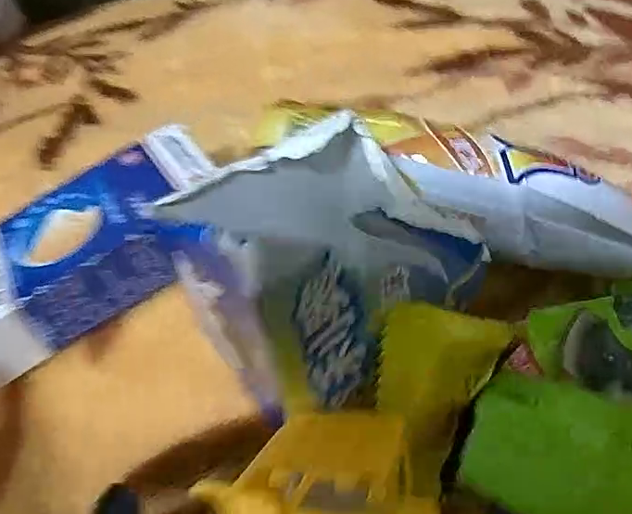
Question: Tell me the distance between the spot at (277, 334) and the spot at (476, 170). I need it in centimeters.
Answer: 8.2

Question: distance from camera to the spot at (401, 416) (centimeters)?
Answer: 11.4

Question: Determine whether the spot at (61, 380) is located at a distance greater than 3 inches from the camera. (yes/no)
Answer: yes

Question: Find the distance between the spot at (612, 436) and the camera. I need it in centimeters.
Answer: 9.3

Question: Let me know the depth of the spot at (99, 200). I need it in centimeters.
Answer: 19.2

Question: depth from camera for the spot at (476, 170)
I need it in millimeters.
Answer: 152

